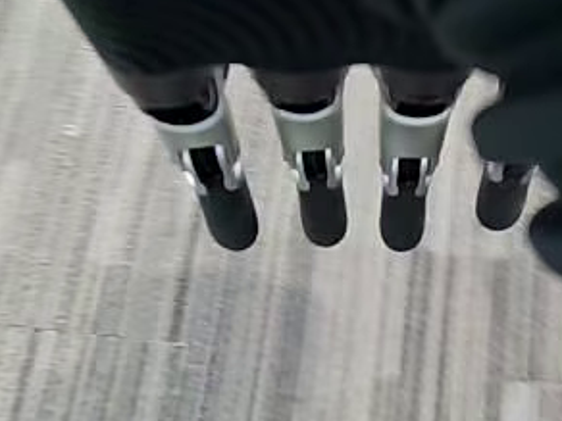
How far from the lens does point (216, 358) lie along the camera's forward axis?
53.2 centimetres

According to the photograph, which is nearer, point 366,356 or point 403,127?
point 403,127

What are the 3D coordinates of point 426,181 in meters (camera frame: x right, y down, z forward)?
(0.043, -0.008, 0.169)

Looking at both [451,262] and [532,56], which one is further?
[451,262]

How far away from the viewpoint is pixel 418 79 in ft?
0.409

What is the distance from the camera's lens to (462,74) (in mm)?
123

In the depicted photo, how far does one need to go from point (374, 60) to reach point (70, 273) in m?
0.528

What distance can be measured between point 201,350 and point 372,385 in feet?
0.527

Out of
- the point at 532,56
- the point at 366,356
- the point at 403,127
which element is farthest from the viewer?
the point at 366,356

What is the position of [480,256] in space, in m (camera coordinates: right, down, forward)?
(0.191, 0.043, 0.539)

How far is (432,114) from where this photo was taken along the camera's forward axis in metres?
0.143

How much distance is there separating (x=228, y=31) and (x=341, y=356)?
46.0 centimetres

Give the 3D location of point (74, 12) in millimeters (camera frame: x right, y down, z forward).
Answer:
(-31, -29, 100)

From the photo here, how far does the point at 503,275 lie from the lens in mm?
531

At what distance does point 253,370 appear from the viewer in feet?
1.722

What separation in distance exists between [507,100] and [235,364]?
48.8 centimetres

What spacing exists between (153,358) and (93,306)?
0.248 feet

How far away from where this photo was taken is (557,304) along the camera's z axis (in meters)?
0.516

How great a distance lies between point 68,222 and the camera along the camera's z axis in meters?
0.595

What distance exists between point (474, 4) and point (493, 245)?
1.689 feet

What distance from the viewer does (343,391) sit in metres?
0.509

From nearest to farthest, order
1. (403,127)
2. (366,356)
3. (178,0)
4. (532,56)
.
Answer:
(532,56) < (178,0) < (403,127) < (366,356)

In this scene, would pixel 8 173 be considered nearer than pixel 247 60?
No
